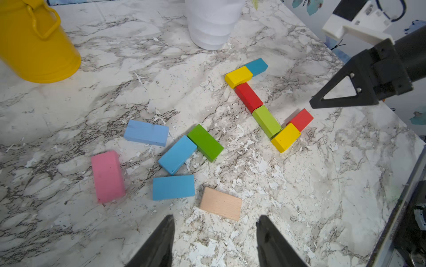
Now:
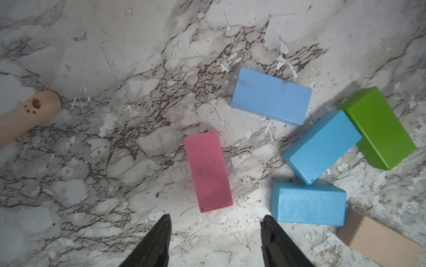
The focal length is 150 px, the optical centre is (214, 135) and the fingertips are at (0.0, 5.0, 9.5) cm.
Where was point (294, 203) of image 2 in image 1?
[162, 185]
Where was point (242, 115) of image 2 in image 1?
[134, 144]
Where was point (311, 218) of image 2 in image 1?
[174, 193]
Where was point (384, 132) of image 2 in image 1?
[206, 142]
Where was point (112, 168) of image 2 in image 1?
[30, 188]
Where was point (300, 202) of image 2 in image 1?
[166, 184]
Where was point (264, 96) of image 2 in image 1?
[142, 131]
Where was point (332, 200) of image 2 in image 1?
[186, 181]
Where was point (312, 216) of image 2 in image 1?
[174, 192]
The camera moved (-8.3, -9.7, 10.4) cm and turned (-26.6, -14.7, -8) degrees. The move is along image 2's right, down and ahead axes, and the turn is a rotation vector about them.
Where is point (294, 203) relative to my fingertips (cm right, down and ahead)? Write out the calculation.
In image 1: (162, 185)
Lens distortion: small
With the camera's turn undone = (162, 185) rotated by (26.6, 14.7, 8) degrees = (203, 108)
Shift in y = 108 - 203 = -95 px
Pixels from centre = 108 - 135 = -27 px
Depth = (focal length × move down - pixels from centre × move ahead) / shift = (150 × (-9.7) - (-27) × 10.4) / (-95) = (-1455 - (-280.8)) / (-95) = -1174.2 / (-95) = 12.4 cm
Right of the camera ≈ 6.6 cm
Down from the camera ≈ 5.2 cm
Offset = (right, down, depth) - fingertips = (6.6, 5.2, 12.4) - (0.0, 5.0, 9.5) = (6.6, 0.2, 2.9) cm
If I closed now, would that point be between the fingertips? no
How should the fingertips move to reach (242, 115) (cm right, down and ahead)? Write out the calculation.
In image 1: (134, 144)
Lens distortion: small
With the camera's turn undone = (134, 144) rotated by (26.6, 14.7, 8) degrees = (178, 64)
Shift in x = 178 - 242 = -64 px
Pixels from centre = 178 - 214 = -36 px
Depth = (focal length × move right - pixels from centre × move ahead) / shift = (150 × (-8.3) - (-36) × 10.4) / (-64) = (-1245 - (-374.4)) / (-64) = -870.6 / (-64) = 13.6 cm
Right of the camera = (x - centre x) × depth / focal length = (242 - 214) × 13.6 / 150 = 2.5 cm
Down from the camera = (y - centre y) × depth / focal length = (115 - 135) × 13.6 / 150 = -1.8 cm
Offset = (right, down, depth) - fingertips = (2.5, -1.8, 13.6) - (0.0, 5.0, 9.5) = (2.5, -6.8, 4.1) cm
If I closed now, would that point be between the fingertips? no
